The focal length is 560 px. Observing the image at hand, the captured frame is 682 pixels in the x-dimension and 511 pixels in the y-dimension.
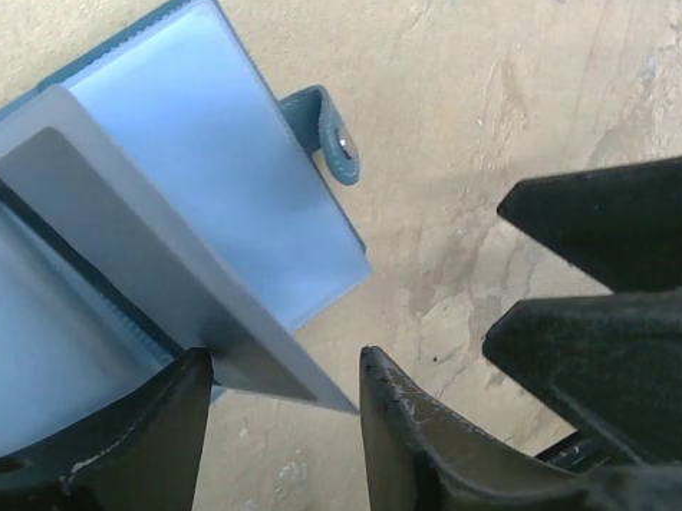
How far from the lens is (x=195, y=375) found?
12.5 centimetres

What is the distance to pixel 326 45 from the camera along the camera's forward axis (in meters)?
0.196

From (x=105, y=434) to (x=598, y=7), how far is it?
31.6 centimetres

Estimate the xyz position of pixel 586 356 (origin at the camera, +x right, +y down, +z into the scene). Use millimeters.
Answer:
(39, 16, 91)

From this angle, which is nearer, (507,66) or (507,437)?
(507,66)

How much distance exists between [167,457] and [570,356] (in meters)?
0.072

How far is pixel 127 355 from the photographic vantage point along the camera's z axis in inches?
6.04

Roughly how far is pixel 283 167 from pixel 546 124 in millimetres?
168

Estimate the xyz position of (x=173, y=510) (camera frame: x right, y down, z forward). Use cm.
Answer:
(-3.2, 4.9, 10.4)

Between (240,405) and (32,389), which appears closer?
(32,389)

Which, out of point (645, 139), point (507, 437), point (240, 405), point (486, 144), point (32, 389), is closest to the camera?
point (32, 389)

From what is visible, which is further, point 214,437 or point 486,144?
point 486,144

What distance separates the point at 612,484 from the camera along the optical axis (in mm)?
35

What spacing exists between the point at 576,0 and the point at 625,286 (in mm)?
186

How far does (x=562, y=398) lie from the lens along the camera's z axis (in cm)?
9.5

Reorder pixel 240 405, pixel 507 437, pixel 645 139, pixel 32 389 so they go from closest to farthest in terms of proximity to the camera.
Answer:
pixel 32 389 → pixel 240 405 → pixel 507 437 → pixel 645 139

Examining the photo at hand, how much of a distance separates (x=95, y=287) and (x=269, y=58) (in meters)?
0.092

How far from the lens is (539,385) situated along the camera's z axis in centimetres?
9.6

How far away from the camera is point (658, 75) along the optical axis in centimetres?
34.5

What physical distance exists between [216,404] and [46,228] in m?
0.080

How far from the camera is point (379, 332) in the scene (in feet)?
0.734

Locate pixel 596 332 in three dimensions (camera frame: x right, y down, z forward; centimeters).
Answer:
(4.0, 1.2, 8.9)

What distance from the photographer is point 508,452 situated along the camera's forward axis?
0.080 metres
